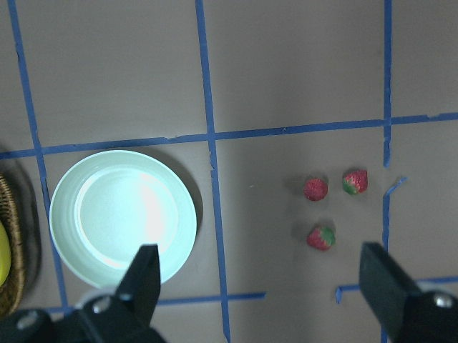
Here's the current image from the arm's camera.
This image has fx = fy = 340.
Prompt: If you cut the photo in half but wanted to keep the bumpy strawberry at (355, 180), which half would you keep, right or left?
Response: right

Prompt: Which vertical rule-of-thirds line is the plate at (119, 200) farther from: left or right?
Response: right

